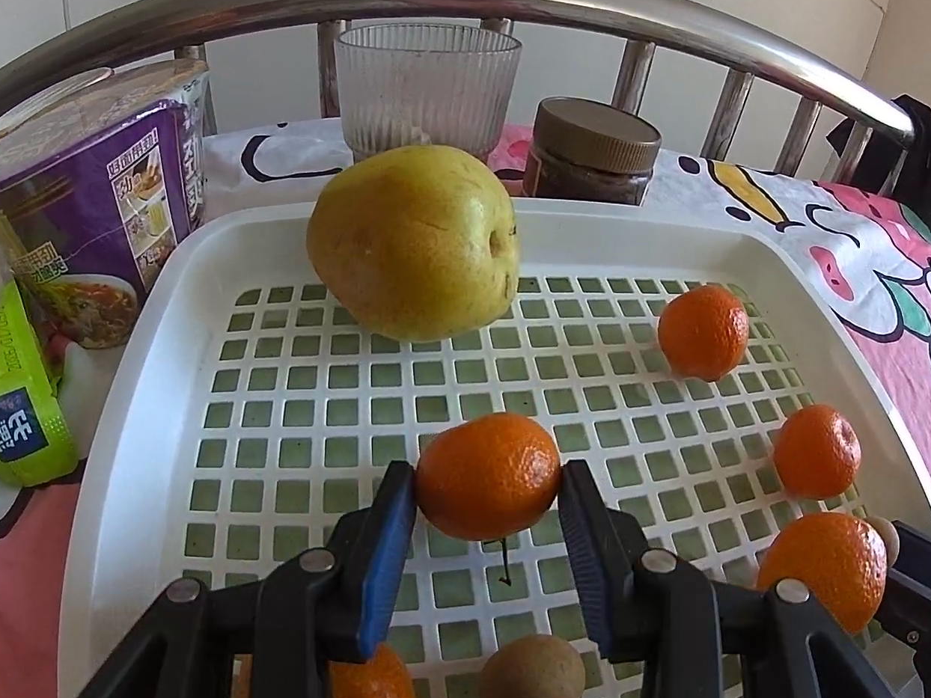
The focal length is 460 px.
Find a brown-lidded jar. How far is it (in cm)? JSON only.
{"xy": [590, 152], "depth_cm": 20.9}
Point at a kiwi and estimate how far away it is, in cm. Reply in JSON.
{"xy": [531, 685], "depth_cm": 8.4}
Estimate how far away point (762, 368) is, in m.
0.190
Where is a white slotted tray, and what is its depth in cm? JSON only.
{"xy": [257, 415], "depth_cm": 14.7}
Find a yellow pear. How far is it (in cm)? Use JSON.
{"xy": [411, 236], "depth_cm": 13.1}
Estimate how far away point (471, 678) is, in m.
0.101
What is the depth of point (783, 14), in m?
1.063
